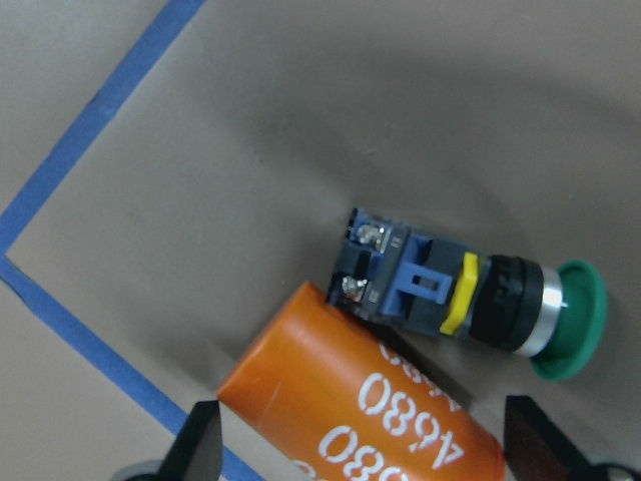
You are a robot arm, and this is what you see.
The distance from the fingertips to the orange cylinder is 33 mm.
